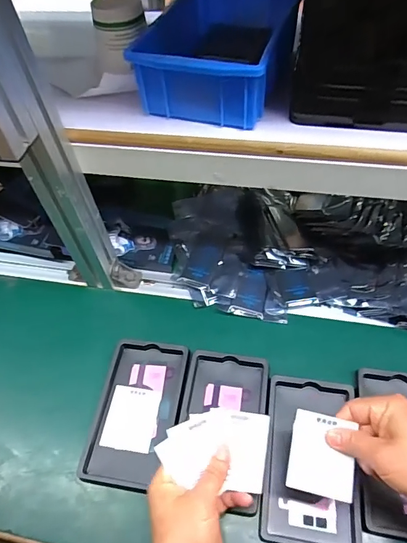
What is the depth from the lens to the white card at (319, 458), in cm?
35.7
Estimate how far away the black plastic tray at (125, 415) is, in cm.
45.5
